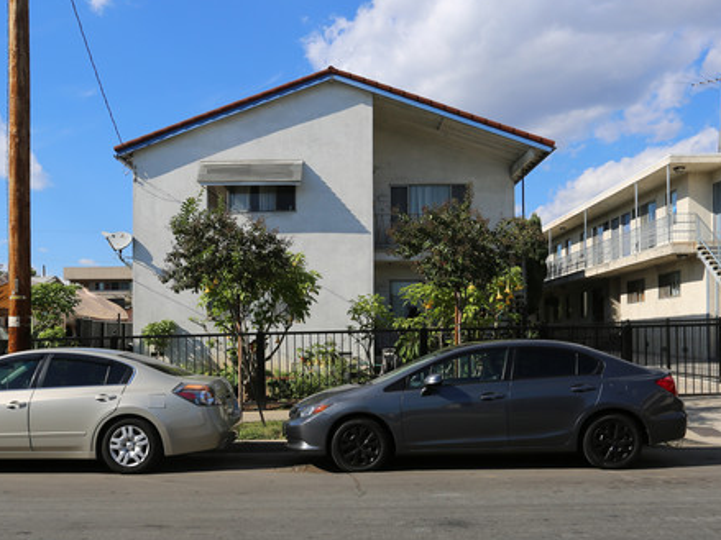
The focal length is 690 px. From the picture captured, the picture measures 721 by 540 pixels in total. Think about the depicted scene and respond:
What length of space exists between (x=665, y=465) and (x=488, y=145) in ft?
41.5

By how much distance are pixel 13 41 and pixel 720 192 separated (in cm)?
2309

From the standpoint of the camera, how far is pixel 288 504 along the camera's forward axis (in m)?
6.47

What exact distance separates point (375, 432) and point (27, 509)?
374cm

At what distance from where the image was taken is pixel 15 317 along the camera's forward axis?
31.0 feet

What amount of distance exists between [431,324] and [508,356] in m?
6.69

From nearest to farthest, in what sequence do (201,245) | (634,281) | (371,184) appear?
1. (201,245)
2. (371,184)
3. (634,281)

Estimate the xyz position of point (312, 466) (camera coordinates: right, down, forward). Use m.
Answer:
(-0.59, 2.43, 8.47)

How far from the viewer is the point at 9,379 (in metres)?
8.05

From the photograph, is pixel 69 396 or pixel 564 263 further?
pixel 564 263

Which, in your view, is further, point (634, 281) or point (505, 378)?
point (634, 281)

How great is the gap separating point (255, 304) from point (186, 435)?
5440mm

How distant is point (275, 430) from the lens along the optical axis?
33.4 ft

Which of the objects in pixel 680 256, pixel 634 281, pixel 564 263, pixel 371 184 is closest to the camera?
pixel 371 184

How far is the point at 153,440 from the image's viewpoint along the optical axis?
780cm

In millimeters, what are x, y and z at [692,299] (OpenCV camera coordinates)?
(11350, 1033, 24643)

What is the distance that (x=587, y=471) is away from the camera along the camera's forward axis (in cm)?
803

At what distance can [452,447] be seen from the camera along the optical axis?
26.1ft

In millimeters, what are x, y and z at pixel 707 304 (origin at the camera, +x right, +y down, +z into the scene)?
(11312, 1148, 23541)

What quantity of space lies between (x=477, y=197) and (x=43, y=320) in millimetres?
13362

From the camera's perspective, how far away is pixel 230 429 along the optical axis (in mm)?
8421

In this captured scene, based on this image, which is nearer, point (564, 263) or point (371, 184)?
point (371, 184)

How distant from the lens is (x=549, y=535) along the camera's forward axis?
5460 millimetres
